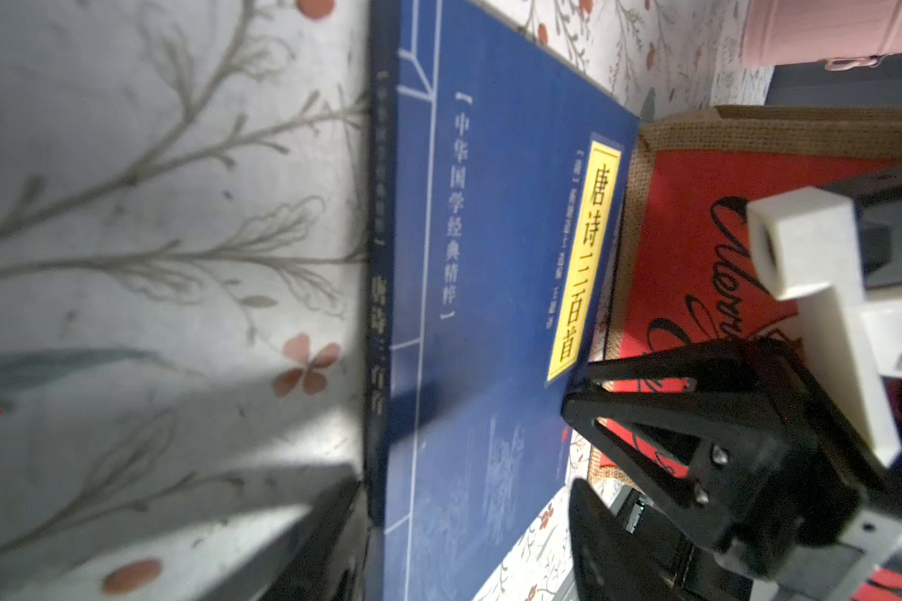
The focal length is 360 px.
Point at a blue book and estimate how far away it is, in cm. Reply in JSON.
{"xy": [503, 143], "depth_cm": 9.2}
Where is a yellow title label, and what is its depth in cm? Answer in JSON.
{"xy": [606, 156], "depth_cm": 14.3}
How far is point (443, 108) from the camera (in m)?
0.07
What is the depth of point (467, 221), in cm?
8.9
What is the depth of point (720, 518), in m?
0.14
